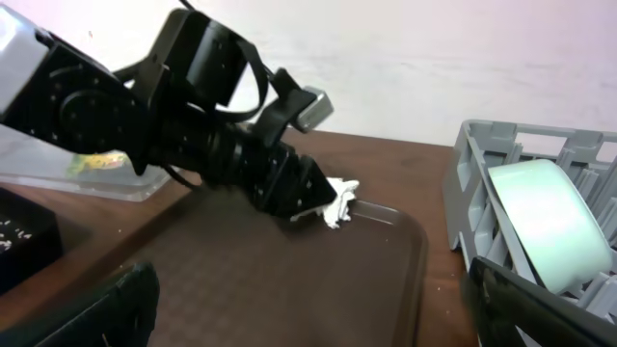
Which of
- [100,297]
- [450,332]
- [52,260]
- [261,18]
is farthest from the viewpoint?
[261,18]

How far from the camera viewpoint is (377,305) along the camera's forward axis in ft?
0.926

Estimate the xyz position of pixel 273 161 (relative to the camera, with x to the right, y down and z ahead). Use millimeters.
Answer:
(-30, -10, 294)

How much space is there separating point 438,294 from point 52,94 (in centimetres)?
34.2

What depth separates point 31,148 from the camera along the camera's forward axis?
53.7 cm

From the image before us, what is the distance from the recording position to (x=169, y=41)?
0.231m

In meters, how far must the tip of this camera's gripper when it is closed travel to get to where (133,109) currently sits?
0.190

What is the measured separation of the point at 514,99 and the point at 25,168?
2.582ft

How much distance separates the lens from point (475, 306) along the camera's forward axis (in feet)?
0.297

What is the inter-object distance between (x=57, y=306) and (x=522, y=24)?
670 mm

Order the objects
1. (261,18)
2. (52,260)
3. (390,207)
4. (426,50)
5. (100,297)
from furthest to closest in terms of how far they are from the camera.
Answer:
(261,18) → (426,50) → (390,207) → (52,260) → (100,297)

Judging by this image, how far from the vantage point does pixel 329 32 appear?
0.542 metres

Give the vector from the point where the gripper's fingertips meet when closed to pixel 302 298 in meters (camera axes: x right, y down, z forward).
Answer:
(-0.003, 0.081, 0.192)

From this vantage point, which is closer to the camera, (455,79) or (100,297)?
(100,297)

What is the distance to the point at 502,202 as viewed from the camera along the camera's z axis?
25.2 cm

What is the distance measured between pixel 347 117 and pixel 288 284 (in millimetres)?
388

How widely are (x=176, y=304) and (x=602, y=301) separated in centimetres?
31.9

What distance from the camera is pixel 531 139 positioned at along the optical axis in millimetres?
502

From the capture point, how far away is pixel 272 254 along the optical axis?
1.100ft

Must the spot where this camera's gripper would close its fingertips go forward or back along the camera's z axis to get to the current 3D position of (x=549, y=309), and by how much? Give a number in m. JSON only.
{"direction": "back", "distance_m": 0.031}

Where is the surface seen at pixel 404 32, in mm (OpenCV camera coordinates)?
(162, -229, 510)

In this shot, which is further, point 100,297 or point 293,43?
point 293,43

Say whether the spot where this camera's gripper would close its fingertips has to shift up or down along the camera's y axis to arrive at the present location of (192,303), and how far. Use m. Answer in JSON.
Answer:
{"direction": "down", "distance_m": 0.083}

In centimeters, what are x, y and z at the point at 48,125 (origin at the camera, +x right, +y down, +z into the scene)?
(-16.1, -2.9, 19.3)

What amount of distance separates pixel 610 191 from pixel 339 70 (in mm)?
420

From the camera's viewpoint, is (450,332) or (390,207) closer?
(450,332)

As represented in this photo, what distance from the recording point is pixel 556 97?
49.4cm
